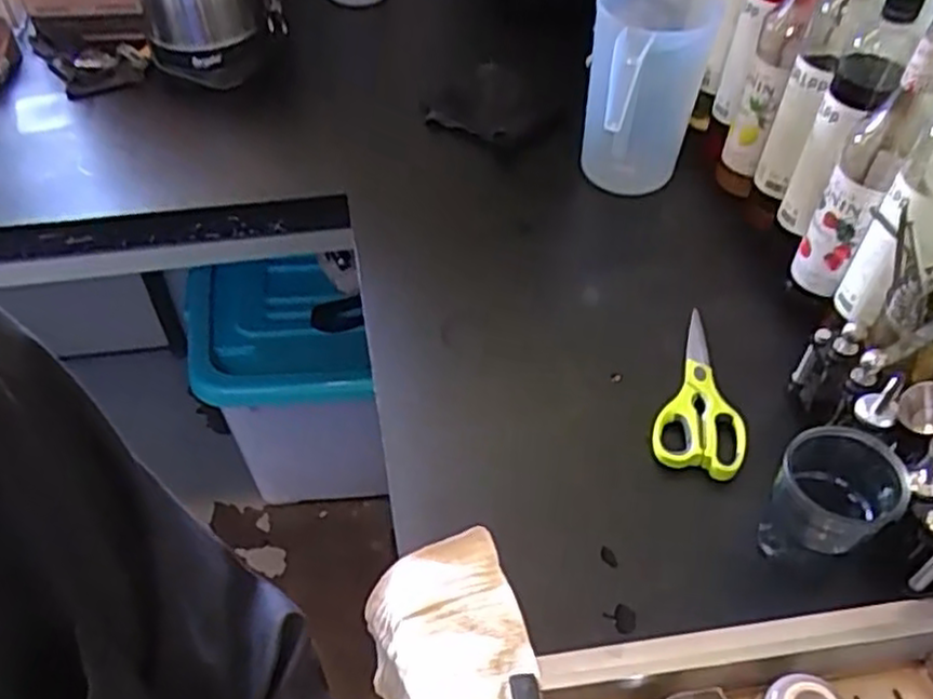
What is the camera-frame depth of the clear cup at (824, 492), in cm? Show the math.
Edge pixels: (769, 492), (910, 491)
Real size parallel to the image plane ~ 11.2 cm
Apparent size = sqrt((910 - 769)**2 + (492 - 491)**2) = 141 px
Focal length ~ 790 px
Depth = focal length * real size / apparent size = 790 * 11.2 / 141 = 62.8 cm
